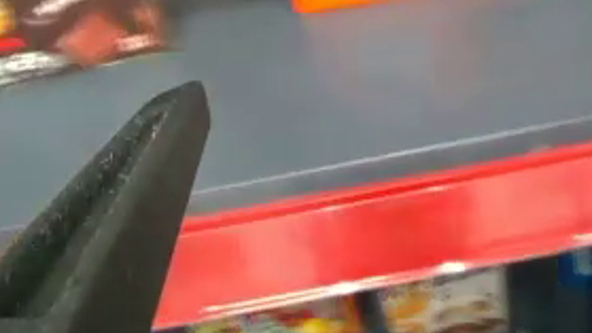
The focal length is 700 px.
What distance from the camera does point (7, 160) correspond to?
309 millimetres

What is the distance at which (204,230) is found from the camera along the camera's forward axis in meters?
0.26

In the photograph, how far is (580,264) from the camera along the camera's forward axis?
65.2 cm

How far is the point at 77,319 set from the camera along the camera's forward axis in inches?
3.18

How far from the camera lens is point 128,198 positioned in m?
0.10

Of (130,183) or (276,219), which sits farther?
(276,219)

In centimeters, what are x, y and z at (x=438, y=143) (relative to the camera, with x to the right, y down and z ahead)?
(5.3, -0.9, 25.8)

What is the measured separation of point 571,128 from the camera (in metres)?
0.25

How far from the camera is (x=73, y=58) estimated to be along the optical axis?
1.093 ft

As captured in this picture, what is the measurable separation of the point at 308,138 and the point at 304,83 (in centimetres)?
3.5

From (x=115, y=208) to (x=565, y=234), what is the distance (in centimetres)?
20.3

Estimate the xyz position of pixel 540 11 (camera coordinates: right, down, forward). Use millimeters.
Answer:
(111, -71, 305)

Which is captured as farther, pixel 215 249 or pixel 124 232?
pixel 215 249

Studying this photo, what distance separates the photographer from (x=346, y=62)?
0.31 meters

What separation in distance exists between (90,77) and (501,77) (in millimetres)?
184

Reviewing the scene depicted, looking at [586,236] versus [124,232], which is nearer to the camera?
[124,232]

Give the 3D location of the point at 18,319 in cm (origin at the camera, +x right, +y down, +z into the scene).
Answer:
(-2.8, 1.6, 8.1)

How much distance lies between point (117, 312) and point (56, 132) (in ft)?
0.78

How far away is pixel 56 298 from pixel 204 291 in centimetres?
18.7

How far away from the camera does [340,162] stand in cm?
26.3

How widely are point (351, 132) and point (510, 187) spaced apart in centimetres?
6.5
